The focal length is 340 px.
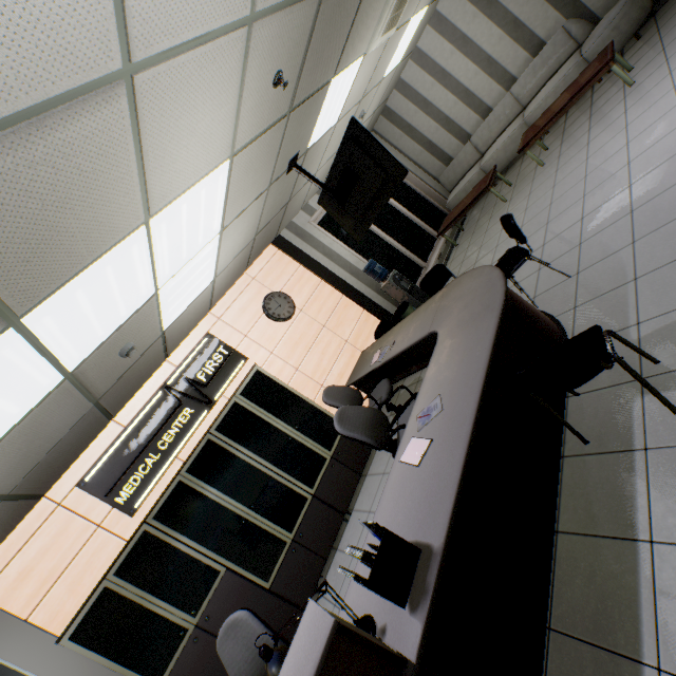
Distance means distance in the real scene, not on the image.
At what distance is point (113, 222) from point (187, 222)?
2.94 ft

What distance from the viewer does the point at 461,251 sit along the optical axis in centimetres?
731

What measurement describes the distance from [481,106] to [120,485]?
388 inches

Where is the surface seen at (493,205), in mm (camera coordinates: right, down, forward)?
(3338, -2840, 7242)

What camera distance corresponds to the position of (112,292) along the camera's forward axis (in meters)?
2.52

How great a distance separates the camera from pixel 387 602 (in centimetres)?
184

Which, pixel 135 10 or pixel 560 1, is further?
pixel 560 1

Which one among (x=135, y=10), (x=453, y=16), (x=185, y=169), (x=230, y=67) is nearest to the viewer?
(x=135, y=10)

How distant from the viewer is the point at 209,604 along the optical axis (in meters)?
3.61

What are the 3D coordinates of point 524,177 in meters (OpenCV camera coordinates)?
(3.62, -3.11, 6.56)

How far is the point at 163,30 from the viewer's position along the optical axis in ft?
5.12

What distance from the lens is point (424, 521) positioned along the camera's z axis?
197 cm

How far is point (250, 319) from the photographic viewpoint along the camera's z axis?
5.65m

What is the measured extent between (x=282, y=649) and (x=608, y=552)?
5.84 feet

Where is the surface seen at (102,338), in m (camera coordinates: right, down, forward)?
(-1.96, 0.00, 2.82)

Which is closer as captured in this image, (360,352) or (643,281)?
(643,281)

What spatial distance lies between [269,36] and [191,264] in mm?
2085

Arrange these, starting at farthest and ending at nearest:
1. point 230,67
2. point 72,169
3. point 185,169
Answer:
point 185,169, point 230,67, point 72,169

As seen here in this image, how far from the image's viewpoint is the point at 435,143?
28.4 feet

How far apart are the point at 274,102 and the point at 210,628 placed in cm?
521

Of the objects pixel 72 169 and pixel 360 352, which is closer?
pixel 72 169

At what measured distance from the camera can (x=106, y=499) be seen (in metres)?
4.00

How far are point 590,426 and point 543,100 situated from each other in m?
7.02
